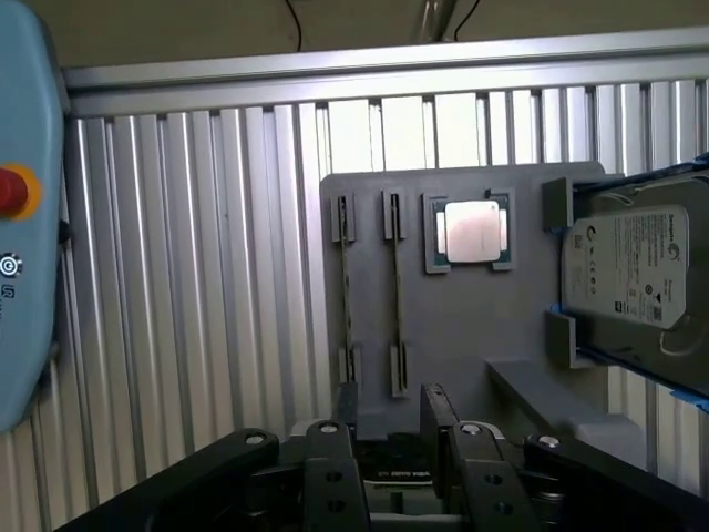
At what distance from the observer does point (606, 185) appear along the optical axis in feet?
0.846

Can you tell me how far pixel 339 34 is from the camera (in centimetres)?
111.4

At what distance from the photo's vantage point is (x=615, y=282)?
9.84 inches

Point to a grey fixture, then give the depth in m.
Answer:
[464, 333], 0.322 m

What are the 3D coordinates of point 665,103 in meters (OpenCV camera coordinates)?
(0.231, -0.124, 0.320)

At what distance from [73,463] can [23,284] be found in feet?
0.494

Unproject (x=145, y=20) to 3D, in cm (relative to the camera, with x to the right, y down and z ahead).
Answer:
(-54.6, -65.8, 113.2)

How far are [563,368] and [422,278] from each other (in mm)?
124

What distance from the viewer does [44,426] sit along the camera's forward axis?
0.338 m

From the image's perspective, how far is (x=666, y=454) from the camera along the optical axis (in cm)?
33.2

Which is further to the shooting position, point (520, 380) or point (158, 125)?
point (158, 125)

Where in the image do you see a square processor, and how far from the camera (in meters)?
[471, 233], 0.305 meters

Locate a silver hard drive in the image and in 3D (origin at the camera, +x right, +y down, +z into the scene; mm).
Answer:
(633, 272), at (151, 0, 233)

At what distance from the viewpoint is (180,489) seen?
0.081 metres

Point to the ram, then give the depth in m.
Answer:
(396,289), 0.318 m

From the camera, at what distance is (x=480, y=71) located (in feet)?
1.047

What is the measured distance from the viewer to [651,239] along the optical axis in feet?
0.715

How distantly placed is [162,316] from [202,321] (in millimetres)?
31

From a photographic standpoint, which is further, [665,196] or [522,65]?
[522,65]

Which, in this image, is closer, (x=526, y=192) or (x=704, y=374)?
(x=704, y=374)

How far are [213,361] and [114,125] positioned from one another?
194mm
